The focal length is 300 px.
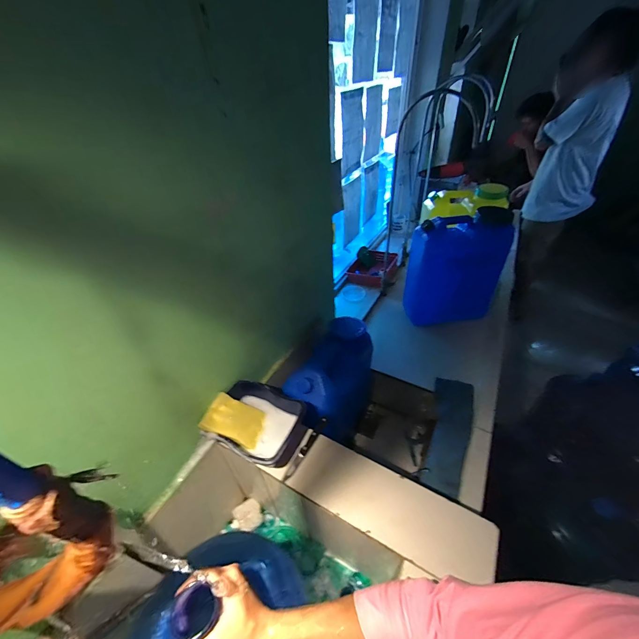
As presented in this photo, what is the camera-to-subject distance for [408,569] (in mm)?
529

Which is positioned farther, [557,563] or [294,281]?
[557,563]

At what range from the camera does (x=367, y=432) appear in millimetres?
1105

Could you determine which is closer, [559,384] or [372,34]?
[372,34]

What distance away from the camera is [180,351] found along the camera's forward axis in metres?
0.63

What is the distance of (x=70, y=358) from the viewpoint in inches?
17.31

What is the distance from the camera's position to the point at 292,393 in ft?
2.58

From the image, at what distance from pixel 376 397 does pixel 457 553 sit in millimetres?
627

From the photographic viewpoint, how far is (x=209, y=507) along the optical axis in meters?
0.89

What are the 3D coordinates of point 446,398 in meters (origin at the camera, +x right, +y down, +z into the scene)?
(0.399, 0.249, 0.937)

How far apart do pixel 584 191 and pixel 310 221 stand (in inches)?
69.43

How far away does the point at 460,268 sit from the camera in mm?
1084

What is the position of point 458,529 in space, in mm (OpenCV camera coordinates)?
(266, 400, 567)

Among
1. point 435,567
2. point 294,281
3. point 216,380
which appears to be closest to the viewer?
point 435,567

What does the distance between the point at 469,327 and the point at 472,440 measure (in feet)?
1.53

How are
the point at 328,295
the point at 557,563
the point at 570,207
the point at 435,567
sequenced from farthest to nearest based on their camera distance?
the point at 570,207 → the point at 557,563 → the point at 328,295 → the point at 435,567

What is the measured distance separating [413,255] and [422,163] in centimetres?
84.3

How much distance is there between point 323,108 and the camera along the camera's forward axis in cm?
78.1

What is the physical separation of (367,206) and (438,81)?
84.5cm

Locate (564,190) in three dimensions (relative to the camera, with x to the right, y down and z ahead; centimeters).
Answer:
(140.9, -74.2, 170.9)

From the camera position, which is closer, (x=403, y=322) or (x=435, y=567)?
(x=435, y=567)

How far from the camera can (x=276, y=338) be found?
89.6 cm

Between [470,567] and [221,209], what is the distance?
85.9 centimetres
